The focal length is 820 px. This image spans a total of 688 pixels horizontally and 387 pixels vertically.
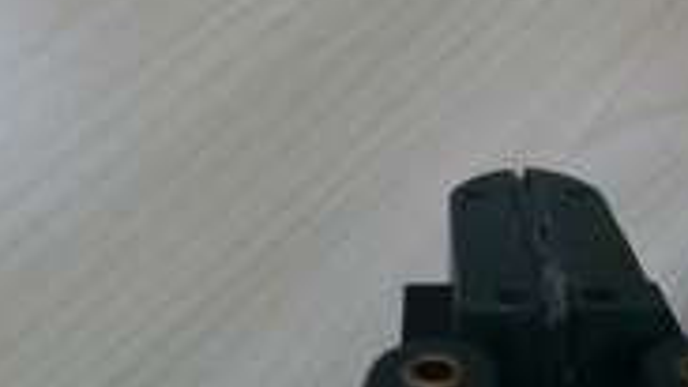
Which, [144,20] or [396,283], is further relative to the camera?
[144,20]

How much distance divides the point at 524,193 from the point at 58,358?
0.150 meters

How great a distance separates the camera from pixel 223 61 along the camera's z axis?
0.267 metres

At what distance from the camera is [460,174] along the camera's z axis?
0.771 ft

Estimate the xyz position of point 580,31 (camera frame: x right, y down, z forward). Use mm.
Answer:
(76, -52, 253)

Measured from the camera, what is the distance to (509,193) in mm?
128

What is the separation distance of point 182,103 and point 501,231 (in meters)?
0.174

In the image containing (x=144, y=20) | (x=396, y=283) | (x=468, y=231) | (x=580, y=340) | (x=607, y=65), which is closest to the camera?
(x=580, y=340)

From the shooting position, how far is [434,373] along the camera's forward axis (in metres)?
0.076

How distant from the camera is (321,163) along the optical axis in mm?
244

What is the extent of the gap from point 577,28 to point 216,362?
0.149 meters

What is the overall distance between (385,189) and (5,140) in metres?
0.119

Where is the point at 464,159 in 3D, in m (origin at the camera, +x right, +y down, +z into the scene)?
(0.036, -0.010, 0.237)

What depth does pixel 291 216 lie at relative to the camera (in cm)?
23.7

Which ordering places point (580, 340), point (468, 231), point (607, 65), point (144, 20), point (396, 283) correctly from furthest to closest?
point (144, 20) > point (607, 65) > point (396, 283) > point (468, 231) > point (580, 340)

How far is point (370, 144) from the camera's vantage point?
0.801ft

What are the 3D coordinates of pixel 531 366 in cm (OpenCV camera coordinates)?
(1.9, 1.8, 8.2)

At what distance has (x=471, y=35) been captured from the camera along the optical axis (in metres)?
0.258

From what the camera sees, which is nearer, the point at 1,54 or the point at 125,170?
the point at 125,170

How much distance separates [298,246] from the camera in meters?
0.232

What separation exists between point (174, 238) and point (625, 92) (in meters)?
0.140

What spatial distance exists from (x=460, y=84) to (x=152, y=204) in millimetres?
98

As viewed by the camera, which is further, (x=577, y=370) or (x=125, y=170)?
(x=125, y=170)
